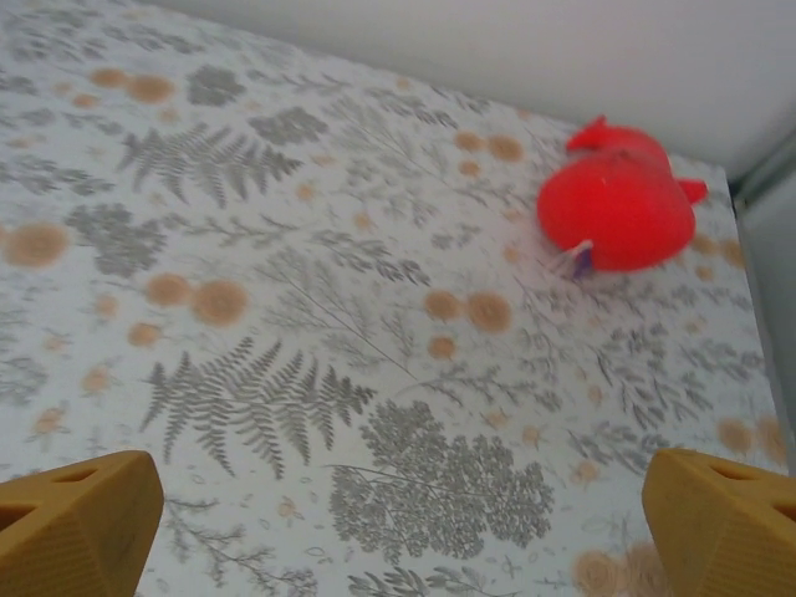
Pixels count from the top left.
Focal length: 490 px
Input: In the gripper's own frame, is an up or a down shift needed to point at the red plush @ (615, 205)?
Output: down
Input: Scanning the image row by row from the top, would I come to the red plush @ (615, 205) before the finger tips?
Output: yes
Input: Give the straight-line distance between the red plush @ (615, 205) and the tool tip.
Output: 0.348 meters
